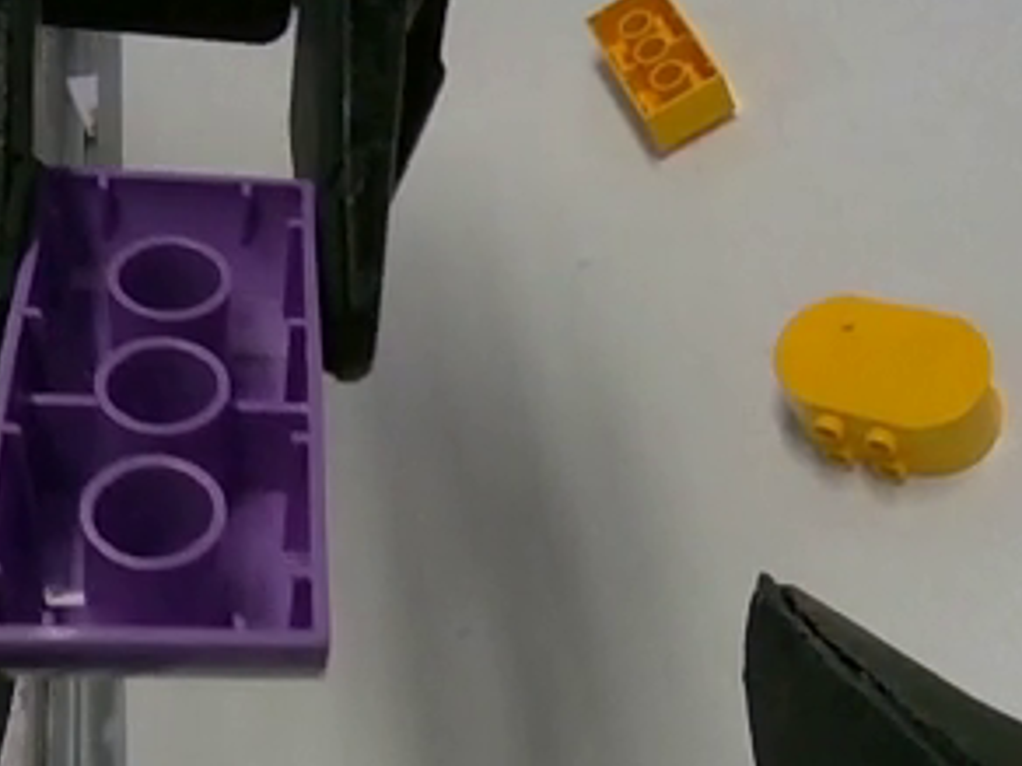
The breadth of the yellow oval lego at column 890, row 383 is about six centimetres.
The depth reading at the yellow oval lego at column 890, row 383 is thirty-nine centimetres.
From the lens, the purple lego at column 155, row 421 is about fifteen centimetres away.
